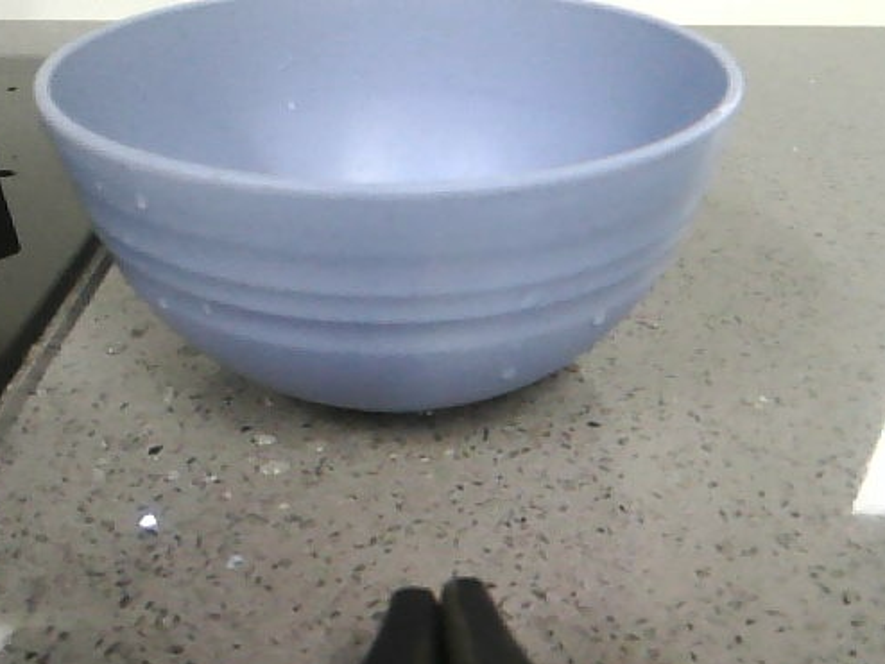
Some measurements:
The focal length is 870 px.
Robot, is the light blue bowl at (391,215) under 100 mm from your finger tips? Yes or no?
Yes.

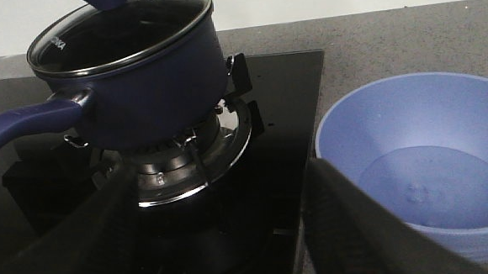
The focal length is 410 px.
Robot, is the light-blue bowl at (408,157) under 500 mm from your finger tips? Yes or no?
Yes.

